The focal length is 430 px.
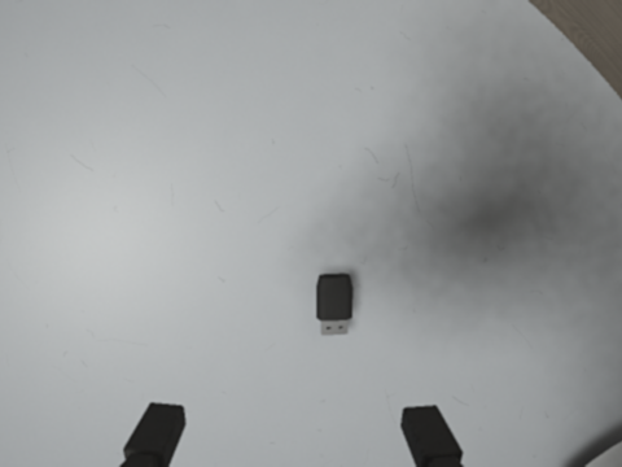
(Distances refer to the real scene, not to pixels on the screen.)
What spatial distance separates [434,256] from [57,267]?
207mm

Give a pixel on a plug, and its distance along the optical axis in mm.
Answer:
[334,302], 212 mm

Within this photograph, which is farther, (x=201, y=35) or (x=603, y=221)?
(x=603, y=221)

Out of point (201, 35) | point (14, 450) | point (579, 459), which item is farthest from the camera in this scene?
point (579, 459)

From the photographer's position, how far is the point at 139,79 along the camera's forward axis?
19.5cm

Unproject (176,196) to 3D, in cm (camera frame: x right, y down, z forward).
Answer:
(-6.7, -1.9, 20.7)

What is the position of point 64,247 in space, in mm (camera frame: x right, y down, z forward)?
(-134, 7, 205)

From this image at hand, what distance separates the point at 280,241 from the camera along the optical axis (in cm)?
21.5

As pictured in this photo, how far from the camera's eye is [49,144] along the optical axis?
0.640 ft

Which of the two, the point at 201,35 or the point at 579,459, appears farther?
the point at 579,459

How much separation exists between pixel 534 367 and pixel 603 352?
64 mm

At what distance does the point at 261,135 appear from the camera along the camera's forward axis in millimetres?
205

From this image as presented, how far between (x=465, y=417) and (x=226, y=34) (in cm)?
26.4

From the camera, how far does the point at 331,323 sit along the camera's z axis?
21.7 centimetres

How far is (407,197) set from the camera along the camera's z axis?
0.712ft

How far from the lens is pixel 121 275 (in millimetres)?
211

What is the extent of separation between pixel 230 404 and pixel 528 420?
0.202m

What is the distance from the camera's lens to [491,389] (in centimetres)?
24.3
